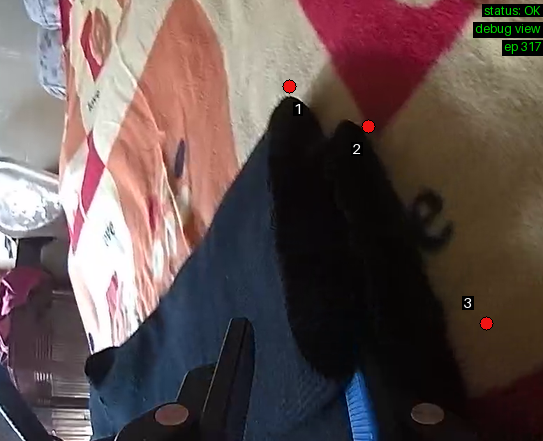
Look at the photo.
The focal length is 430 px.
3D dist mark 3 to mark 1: 136 mm.
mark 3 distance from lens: 88 mm.
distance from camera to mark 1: 187 mm.
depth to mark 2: 135 mm.
